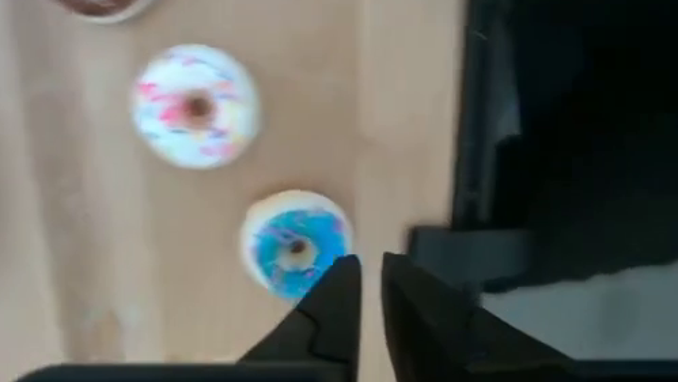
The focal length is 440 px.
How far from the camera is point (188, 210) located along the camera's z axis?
195 millimetres

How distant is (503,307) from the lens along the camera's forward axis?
22.8cm

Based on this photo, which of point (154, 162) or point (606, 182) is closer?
point (154, 162)

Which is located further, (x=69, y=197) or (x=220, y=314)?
(x=220, y=314)

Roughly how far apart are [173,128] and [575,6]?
0.582ft

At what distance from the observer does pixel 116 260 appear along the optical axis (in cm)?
19.7

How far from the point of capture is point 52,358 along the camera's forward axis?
0.672ft

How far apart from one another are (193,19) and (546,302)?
0.22 metres

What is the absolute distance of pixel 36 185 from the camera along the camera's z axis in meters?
0.18

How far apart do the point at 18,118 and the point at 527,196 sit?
227mm

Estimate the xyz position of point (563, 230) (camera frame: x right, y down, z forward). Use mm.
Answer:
(111, 20, 221)

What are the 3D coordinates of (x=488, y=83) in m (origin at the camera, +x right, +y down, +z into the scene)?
(0.066, -0.048, 0.198)

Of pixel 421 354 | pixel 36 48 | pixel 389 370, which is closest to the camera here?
pixel 421 354

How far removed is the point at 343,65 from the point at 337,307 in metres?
0.14

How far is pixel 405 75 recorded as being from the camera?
0.633ft

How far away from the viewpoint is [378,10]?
0.18m

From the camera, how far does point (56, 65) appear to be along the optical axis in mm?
171

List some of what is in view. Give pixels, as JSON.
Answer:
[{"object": "larger blue-iced ring donut", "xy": [294, 244]}]
